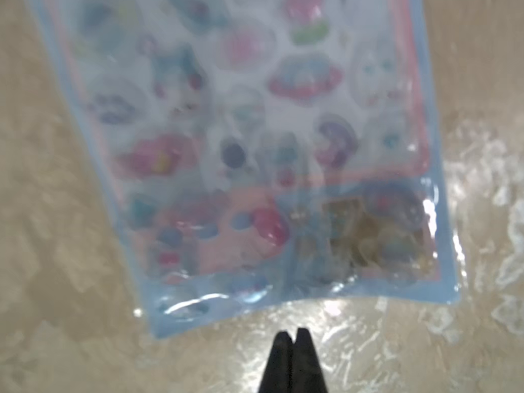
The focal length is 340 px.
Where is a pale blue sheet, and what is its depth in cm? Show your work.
Position in the image: (231, 74)
Endpoints: (66, 101), (428, 56)
Size in the image = √((428 - 66)² + (101 - 56)²) = 365 px
True size ≈ 10.2 cm
Distance from the camera = focal length · true size / size in the image = 340 · 10.2 / 365 = 9.5 cm
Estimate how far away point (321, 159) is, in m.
0.098
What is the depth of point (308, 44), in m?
0.090
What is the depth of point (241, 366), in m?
0.118
